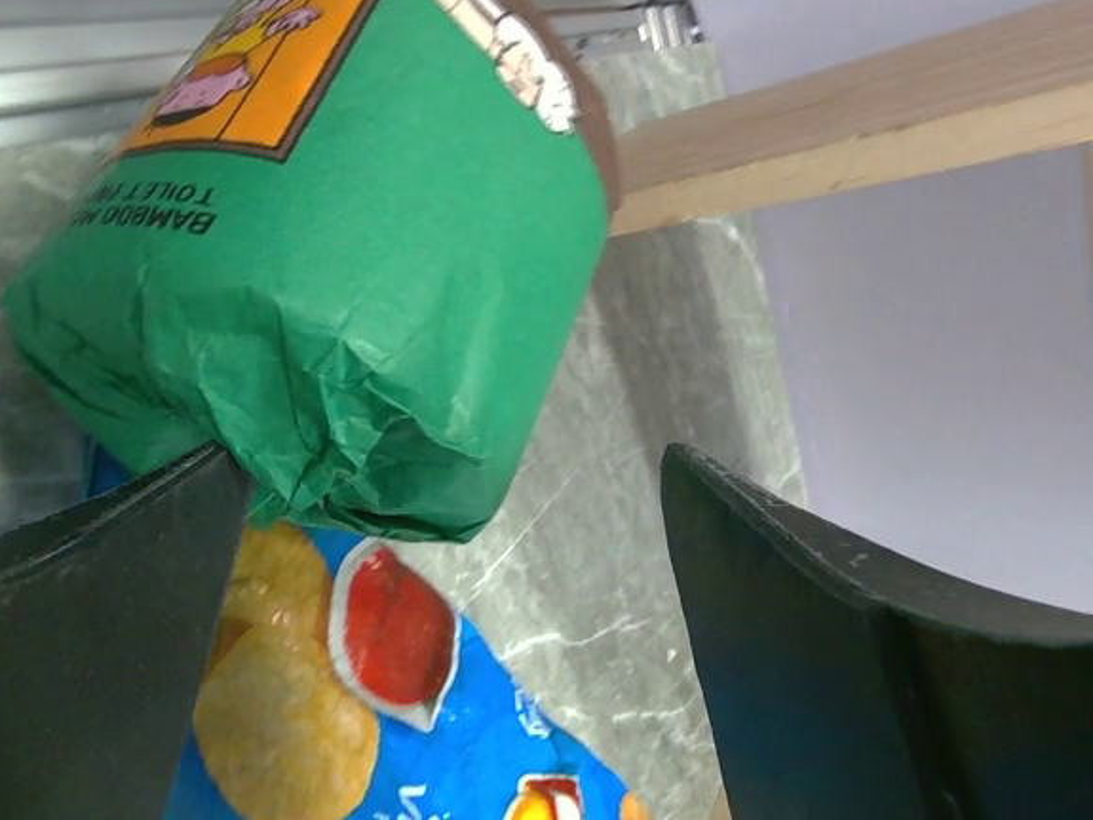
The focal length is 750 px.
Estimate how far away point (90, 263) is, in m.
0.12
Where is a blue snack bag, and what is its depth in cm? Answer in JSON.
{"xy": [356, 701], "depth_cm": 20.4}
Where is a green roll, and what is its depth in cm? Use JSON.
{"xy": [322, 269], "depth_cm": 12.0}
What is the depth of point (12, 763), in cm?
7.7
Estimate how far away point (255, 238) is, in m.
0.12
